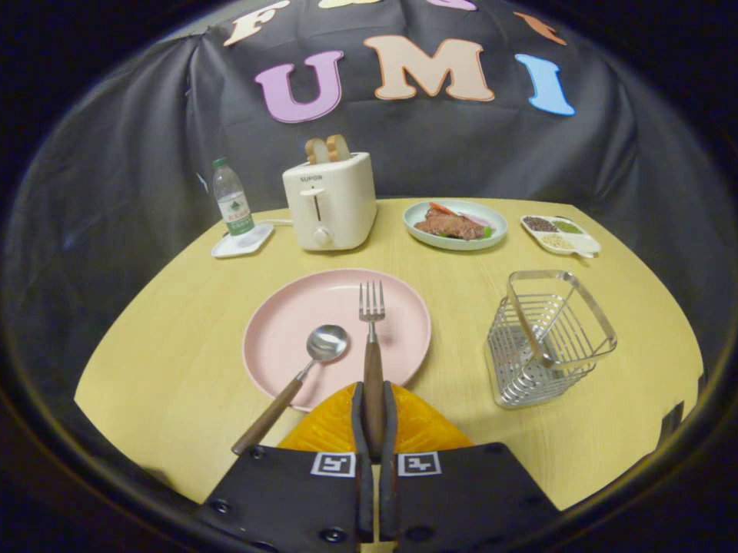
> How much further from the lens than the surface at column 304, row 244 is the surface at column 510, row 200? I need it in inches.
7.4 inches
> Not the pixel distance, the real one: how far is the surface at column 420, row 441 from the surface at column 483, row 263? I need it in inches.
14.0 inches
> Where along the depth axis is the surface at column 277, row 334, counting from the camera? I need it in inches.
11.1 inches
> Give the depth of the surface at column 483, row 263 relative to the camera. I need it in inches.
14.8 inches
